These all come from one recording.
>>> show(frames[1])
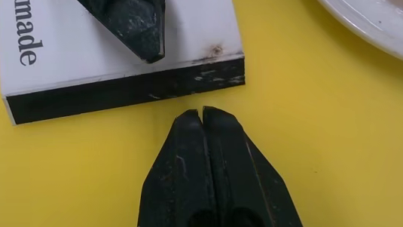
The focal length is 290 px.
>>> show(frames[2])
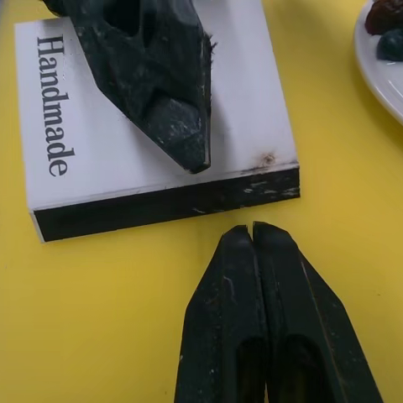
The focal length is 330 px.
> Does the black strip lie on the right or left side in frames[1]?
left
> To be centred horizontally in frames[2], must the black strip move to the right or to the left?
right
